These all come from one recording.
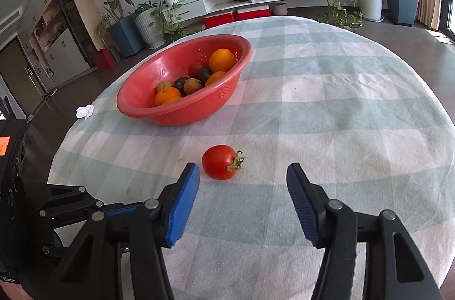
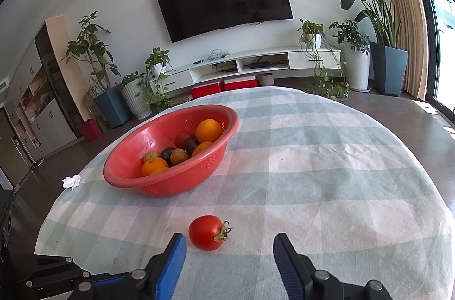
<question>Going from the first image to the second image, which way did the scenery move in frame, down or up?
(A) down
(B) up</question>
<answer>(A)</answer>
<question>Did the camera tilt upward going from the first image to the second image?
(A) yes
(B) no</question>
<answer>(A)</answer>
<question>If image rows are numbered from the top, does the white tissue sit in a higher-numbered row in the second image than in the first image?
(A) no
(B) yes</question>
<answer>(B)</answer>
